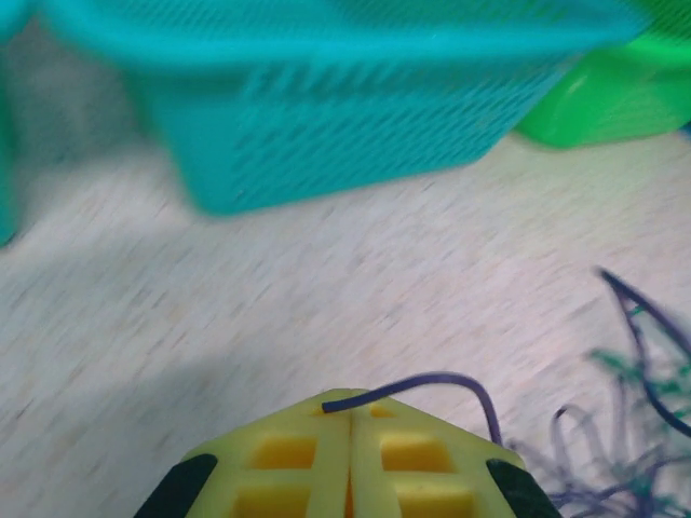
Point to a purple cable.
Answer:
(454, 380)

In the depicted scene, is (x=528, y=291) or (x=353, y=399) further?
(x=528, y=291)

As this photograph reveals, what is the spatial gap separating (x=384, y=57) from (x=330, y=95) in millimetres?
29

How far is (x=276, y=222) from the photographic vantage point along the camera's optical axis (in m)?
0.218

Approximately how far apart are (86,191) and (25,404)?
0.107m

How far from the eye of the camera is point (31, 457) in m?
0.132

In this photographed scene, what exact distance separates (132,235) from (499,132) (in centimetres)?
20.8

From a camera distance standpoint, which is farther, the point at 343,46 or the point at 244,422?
the point at 244,422

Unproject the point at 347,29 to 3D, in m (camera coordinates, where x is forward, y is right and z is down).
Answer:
(0.377, 0.002, -0.207)

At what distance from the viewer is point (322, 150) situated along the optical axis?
0.188 metres

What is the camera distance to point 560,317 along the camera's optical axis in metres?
0.215

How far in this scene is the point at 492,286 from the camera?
8.63 inches

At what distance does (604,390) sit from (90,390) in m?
0.214

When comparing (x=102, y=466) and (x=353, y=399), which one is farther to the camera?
(x=102, y=466)

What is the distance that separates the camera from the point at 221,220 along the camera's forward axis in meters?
0.211

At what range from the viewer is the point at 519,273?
0.229 meters

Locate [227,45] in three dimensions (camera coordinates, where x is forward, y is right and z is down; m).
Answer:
(0.113, -0.032, -0.058)

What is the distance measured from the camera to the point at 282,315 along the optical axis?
7.22 inches
